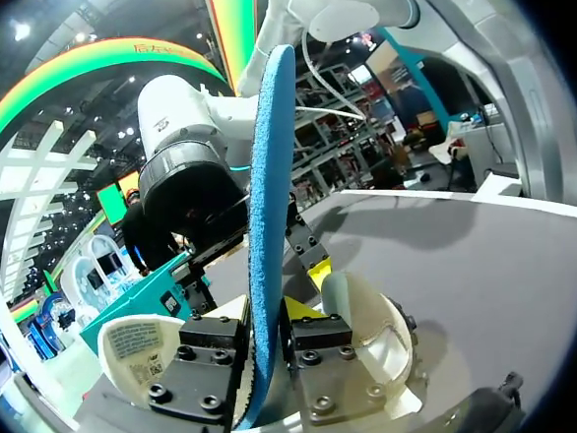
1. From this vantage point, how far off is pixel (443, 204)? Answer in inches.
12.2 in
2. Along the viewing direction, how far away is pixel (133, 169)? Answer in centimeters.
585.6 cm
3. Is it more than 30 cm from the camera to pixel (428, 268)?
nope
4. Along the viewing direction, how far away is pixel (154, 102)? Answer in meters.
0.197 m
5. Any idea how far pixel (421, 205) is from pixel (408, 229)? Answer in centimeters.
8.9 cm
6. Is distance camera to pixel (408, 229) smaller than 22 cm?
nope
